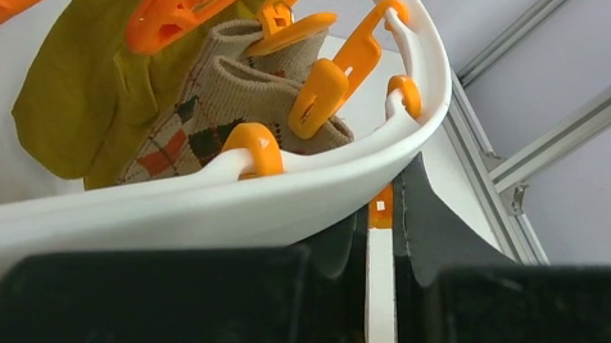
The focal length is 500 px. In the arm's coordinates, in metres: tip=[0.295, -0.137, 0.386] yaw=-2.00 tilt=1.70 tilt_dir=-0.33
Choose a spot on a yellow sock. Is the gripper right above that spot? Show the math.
Yellow sock: at (78, 84)
Going straight down, the gripper lands at: (382, 161)
Error right in the image ≈ -0.098 m
Error up in the image ≈ 0.092 m
Image right, in the arm's axes = (cos(yaw), sin(yaw)) = (cos(-2.00), sin(-2.00)) = (-0.416, -0.909)
Image up, in the arm's axes = (-sin(yaw), cos(yaw)) = (0.909, -0.416)
Move = error right × image right + error up × image up = -0.098 × (-0.416, -0.909) + 0.092 × (0.909, -0.416) = (0.124, 0.051) m
New position = tip + move = (0.295, -0.137) + (0.124, 0.051) = (0.419, -0.086) m
Length of the move = √(0.124² + 0.051²) = 0.134 m
Lined up (within 0.02 m)? 0.134 ≥ 0.02, so no
